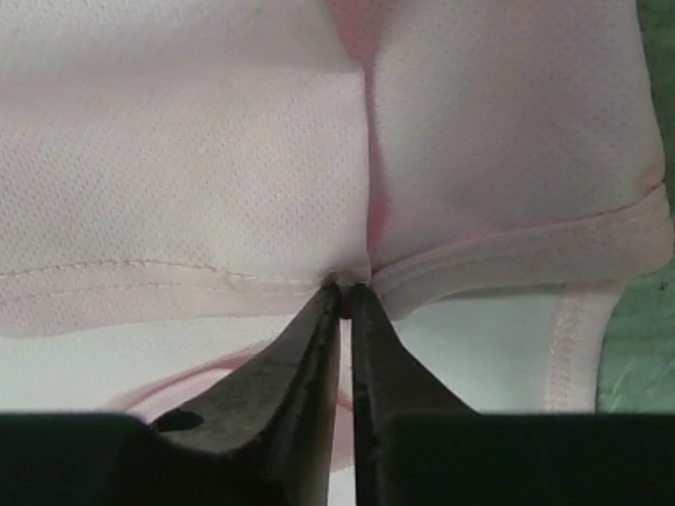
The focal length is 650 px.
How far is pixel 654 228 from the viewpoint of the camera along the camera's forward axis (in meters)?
0.118

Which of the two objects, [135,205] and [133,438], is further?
[135,205]

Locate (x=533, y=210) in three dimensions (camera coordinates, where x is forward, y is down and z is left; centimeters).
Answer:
(12.4, -0.8, -3.8)

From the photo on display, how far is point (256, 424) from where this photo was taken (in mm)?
76

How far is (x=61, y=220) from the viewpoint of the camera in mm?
148

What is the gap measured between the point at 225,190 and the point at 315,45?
4.1 centimetres

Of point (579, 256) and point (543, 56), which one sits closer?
point (543, 56)

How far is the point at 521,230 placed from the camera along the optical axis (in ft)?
0.418

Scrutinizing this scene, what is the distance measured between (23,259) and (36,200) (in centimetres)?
1.9

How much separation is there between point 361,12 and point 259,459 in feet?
0.238

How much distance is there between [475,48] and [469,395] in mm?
98

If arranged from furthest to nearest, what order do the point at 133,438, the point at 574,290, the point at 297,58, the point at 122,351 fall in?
the point at 122,351 > the point at 574,290 > the point at 297,58 > the point at 133,438

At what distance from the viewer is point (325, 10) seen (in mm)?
102

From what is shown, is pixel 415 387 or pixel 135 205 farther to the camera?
pixel 135 205

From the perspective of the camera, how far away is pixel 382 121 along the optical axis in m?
0.119

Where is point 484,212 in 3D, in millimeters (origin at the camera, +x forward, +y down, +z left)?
(127, -8, -29)

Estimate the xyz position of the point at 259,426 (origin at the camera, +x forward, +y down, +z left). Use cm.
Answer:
(7.5, 2.0, 0.9)

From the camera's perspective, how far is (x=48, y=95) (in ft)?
0.403

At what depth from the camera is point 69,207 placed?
14.5 cm

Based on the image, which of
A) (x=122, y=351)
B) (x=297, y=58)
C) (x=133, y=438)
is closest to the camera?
(x=133, y=438)

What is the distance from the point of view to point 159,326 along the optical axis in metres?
0.170

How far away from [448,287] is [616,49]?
61 millimetres

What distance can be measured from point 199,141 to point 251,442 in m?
0.078
